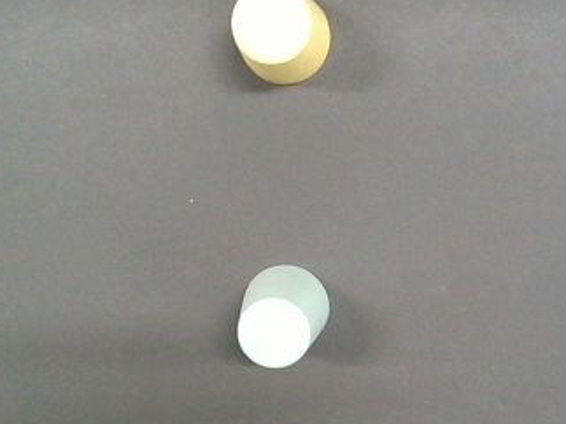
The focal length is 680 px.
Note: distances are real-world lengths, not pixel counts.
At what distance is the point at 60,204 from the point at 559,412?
1.569 ft

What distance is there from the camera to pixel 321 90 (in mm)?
570

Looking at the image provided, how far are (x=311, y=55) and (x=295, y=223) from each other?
5.72 inches

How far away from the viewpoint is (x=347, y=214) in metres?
0.580

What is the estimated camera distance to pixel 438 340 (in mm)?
583

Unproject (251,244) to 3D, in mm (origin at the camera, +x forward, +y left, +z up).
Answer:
(593, 26, -29)

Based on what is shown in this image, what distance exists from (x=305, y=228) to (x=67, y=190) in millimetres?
209

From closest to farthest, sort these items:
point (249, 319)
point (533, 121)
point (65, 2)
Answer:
point (249, 319)
point (533, 121)
point (65, 2)

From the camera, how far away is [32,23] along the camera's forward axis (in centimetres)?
59.3

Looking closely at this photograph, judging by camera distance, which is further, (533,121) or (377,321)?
(377,321)

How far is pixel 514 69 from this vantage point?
54.9 centimetres

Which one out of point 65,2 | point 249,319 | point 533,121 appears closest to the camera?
point 249,319

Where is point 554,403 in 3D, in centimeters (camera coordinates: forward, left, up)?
(57.7, -24.3, -17.1)

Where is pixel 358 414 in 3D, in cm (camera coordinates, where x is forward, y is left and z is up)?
(60.0, -6.8, -18.3)

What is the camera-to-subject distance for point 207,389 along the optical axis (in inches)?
24.19

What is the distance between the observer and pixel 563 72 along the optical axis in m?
0.544

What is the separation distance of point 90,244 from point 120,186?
2.31 inches

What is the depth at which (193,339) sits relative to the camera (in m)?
0.610

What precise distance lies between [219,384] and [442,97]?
12.55 inches

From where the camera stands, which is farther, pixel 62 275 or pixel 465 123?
pixel 62 275

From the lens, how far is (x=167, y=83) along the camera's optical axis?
23.04 inches

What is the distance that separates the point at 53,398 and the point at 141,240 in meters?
0.173
